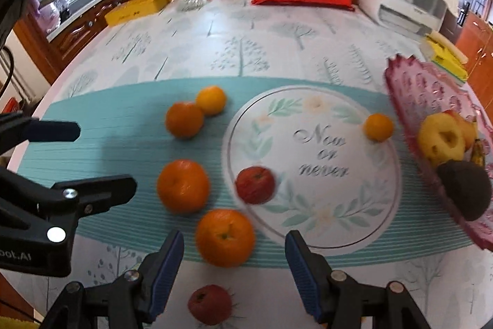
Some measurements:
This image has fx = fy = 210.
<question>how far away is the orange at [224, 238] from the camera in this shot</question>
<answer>13.9 cm.</answer>
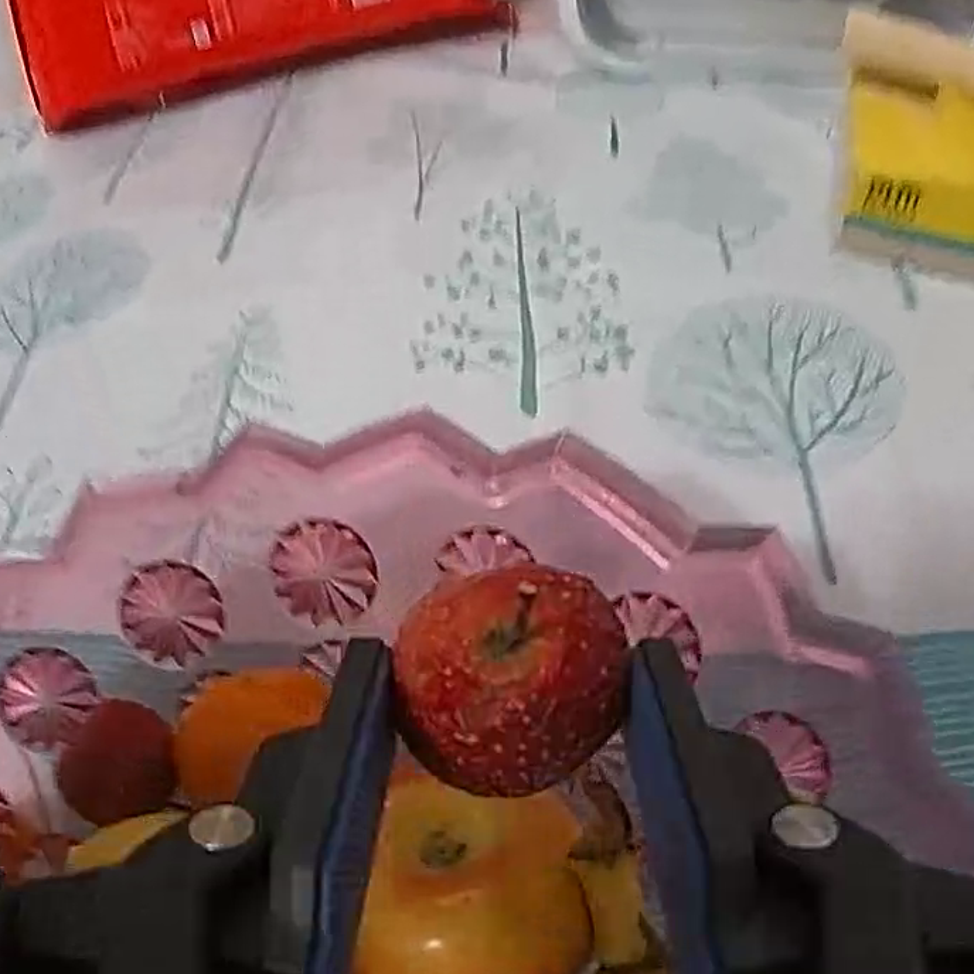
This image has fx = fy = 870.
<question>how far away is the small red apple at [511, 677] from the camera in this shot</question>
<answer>10.2 cm.</answer>
